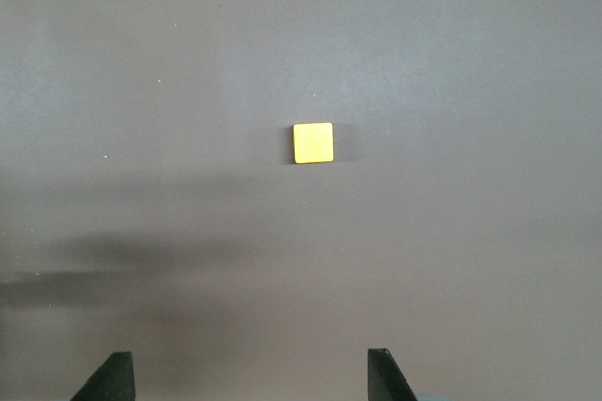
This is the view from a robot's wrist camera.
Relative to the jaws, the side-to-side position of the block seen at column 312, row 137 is 60 mm to the right.
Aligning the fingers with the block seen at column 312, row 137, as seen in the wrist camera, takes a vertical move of 114 mm up.
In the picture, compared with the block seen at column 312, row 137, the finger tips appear lower.
